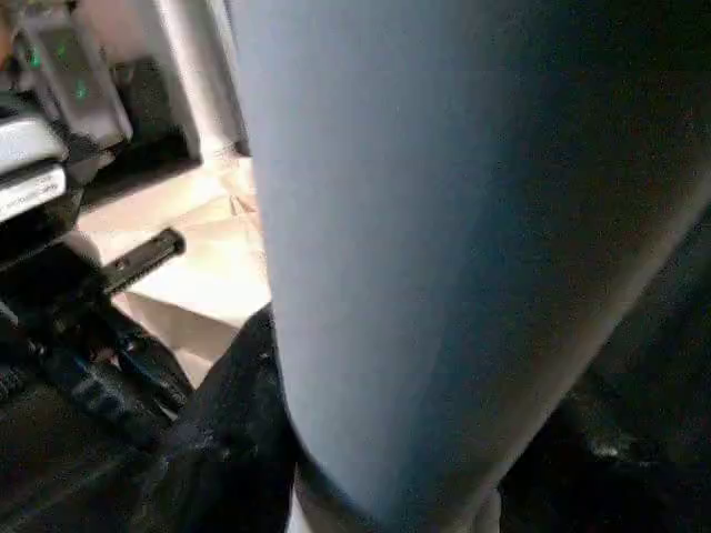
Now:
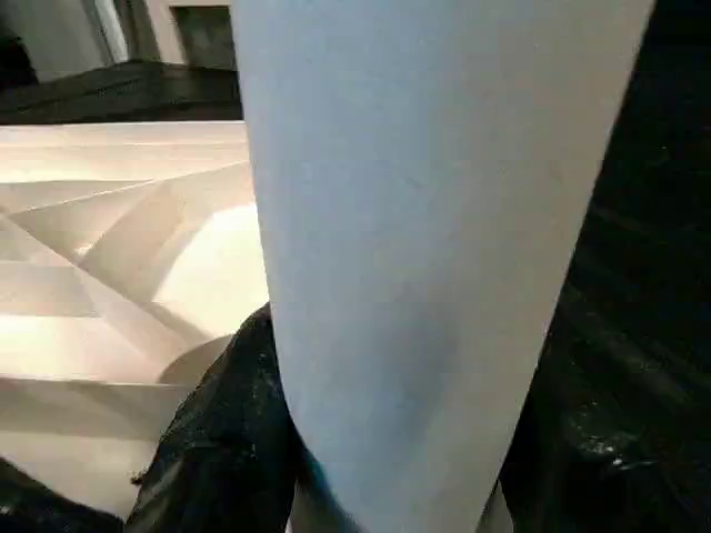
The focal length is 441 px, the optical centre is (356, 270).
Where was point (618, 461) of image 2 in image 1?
on the gripper
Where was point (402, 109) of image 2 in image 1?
out of view
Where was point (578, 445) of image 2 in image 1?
on the gripper
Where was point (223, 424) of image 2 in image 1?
on the gripper
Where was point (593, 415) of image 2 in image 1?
on the gripper
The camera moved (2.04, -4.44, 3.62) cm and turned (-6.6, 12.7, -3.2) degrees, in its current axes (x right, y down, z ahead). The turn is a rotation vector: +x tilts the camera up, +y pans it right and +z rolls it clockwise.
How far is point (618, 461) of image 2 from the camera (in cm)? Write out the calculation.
In image 1: it moves with the camera, so can't triangulate
Estimated depth ≈ 5.9 cm
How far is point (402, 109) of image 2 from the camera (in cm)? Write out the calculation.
In image 1: out of view, so can't triangulate
Estimated depth ≈ 4.2 cm
